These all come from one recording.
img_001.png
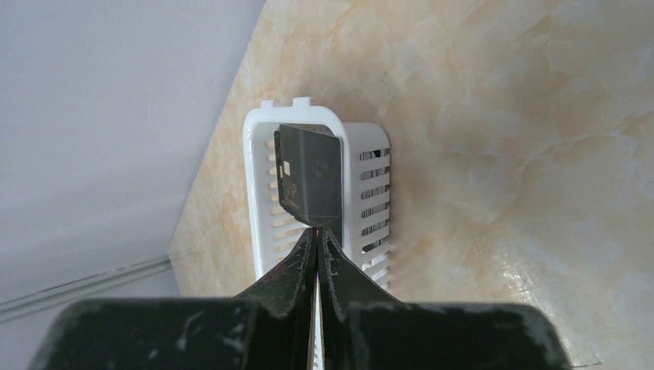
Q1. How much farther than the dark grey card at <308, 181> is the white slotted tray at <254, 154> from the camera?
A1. About 3.5 cm

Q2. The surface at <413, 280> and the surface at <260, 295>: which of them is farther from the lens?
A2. The surface at <413, 280>

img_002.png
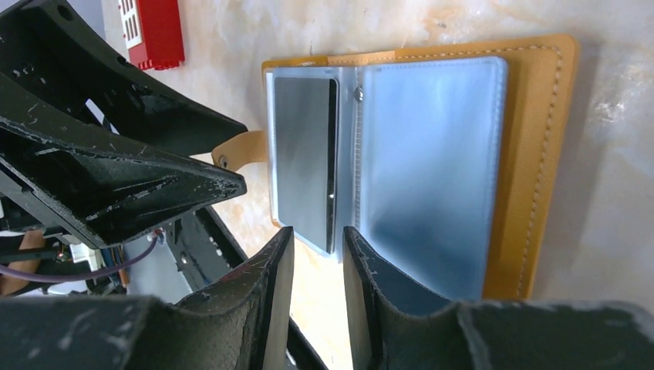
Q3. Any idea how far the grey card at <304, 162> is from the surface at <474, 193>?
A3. About 8.8 cm

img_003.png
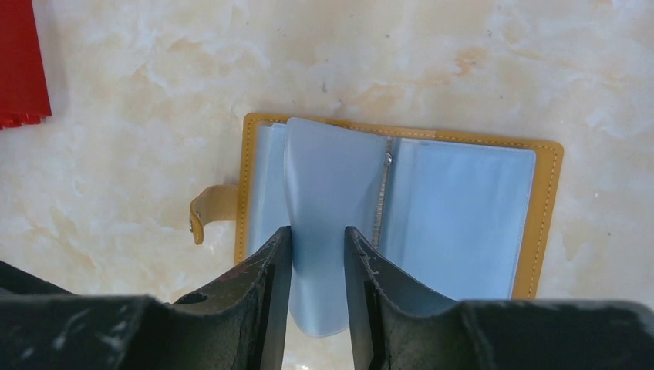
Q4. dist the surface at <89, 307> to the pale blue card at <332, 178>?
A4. About 13.1 cm

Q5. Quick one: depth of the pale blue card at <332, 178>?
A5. About 15.9 cm

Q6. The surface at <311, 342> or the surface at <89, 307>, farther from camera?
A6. The surface at <311, 342>

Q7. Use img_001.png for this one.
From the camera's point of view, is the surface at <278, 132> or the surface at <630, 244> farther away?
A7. The surface at <278, 132>

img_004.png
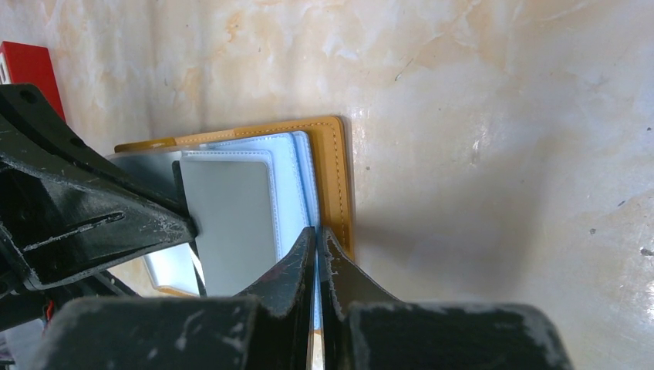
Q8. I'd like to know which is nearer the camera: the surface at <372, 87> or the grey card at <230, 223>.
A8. The surface at <372, 87>

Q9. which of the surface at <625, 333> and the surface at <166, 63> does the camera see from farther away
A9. The surface at <166, 63>

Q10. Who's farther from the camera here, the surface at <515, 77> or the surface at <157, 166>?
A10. The surface at <157, 166>

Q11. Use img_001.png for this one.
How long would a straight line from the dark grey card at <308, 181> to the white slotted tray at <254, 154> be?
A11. About 5.5 cm

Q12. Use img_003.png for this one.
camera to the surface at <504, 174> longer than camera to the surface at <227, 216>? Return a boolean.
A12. False

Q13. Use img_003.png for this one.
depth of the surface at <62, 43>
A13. About 20.8 cm

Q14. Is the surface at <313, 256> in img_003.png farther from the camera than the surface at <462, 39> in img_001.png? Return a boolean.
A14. True

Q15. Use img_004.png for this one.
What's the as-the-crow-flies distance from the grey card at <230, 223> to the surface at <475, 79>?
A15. About 12.6 cm

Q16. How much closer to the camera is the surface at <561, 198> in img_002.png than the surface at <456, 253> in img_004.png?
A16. 2.3 cm

